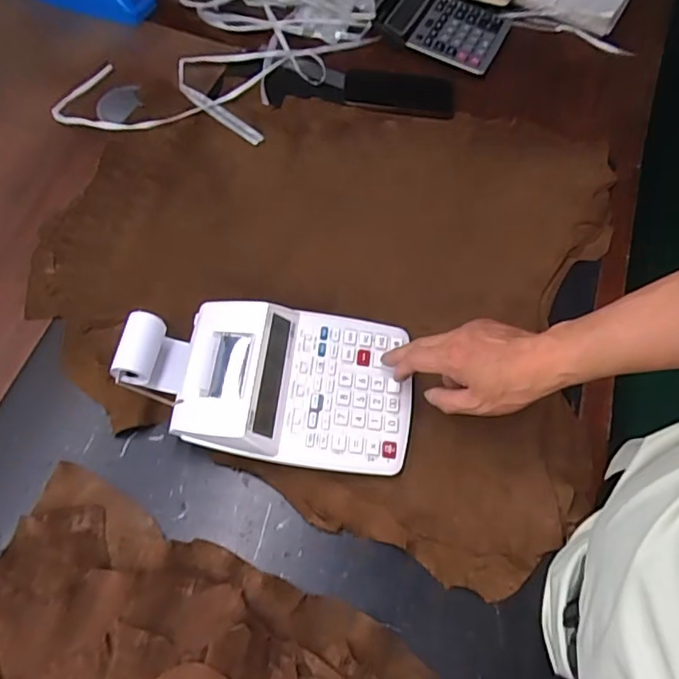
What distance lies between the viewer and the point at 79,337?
1.916 feet

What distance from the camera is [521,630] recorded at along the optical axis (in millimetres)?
497

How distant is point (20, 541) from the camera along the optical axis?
490 millimetres

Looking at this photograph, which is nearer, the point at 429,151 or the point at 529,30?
the point at 429,151

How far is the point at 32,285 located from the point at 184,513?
0.316m

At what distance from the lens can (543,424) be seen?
56.7 cm

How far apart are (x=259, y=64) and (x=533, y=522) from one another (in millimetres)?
718

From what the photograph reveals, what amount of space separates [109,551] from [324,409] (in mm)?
232

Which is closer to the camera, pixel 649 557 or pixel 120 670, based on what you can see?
pixel 649 557

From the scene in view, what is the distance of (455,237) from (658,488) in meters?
0.429

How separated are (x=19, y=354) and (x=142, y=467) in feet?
0.622

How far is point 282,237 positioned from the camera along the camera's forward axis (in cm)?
67.5

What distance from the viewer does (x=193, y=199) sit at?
2.267 feet

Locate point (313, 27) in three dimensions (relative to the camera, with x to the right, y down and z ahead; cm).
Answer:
(-4.0, -48.4, 84.8)

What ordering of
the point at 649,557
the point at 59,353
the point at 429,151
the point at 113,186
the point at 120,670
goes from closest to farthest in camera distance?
the point at 649,557
the point at 120,670
the point at 59,353
the point at 113,186
the point at 429,151

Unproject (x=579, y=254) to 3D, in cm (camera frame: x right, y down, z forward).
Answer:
(29.8, -10.6, 67.9)

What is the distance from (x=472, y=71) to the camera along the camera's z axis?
2.746 ft

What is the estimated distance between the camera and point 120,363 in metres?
0.491

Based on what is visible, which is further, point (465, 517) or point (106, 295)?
point (106, 295)

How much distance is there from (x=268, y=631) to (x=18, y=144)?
698mm

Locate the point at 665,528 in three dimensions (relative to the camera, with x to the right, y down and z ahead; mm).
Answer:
(170, 98, 285)

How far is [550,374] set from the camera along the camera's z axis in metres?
0.440

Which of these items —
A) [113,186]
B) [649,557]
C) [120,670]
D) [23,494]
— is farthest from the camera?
[113,186]
